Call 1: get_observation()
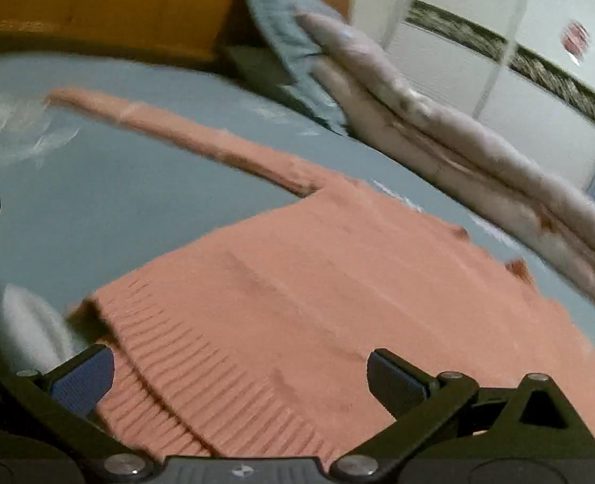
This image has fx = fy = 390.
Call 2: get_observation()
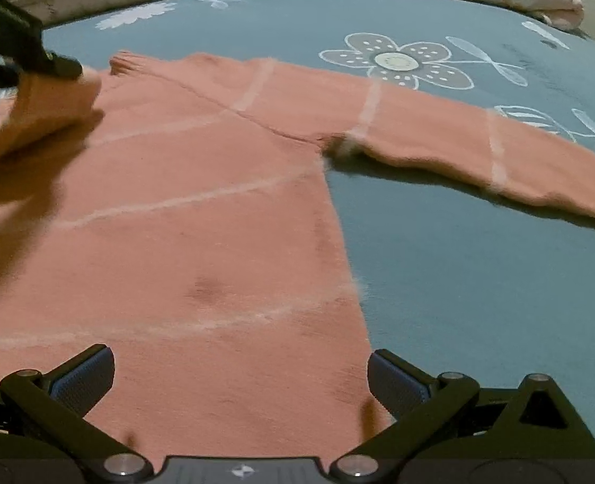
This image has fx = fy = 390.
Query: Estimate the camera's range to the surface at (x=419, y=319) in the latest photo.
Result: 7.6 inches
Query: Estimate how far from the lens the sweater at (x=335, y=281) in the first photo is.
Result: 12.5 inches
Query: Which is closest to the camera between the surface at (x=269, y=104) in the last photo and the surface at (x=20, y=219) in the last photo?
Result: the surface at (x=20, y=219) in the last photo
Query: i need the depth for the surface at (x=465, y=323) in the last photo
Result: 7.6 inches
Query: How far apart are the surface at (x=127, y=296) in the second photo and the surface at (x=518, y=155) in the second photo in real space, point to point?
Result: 11.6 inches
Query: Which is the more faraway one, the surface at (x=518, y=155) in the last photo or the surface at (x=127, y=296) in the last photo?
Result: the surface at (x=518, y=155) in the last photo
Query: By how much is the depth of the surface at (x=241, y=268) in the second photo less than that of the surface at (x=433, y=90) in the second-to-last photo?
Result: 82.0 inches
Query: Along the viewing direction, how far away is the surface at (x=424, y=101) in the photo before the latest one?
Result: 37.1 inches
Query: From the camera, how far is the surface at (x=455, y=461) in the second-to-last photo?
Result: 2.1 inches
